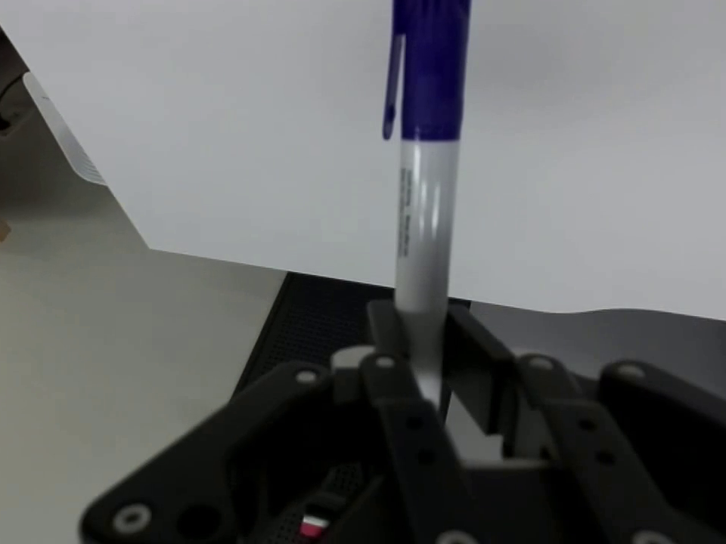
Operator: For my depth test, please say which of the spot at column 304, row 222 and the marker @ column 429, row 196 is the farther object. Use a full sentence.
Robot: Comparing the spot at column 304, row 222 with the marker @ column 429, row 196, the object at greater depth is the spot at column 304, row 222.
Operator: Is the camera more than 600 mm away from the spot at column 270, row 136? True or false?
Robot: False
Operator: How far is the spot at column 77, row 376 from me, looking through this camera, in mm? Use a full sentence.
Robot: The range from the camera to the spot at column 77, row 376 is 857 mm.
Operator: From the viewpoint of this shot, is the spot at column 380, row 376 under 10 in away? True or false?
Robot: True
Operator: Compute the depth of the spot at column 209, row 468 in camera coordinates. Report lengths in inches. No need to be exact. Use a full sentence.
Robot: The z-distance from the camera to the spot at column 209, row 468 is 4 in.
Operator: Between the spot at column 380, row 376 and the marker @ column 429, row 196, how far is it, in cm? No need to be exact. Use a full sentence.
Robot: A string stretched from the marker @ column 429, row 196 to the spot at column 380, row 376 would measure 5 cm.
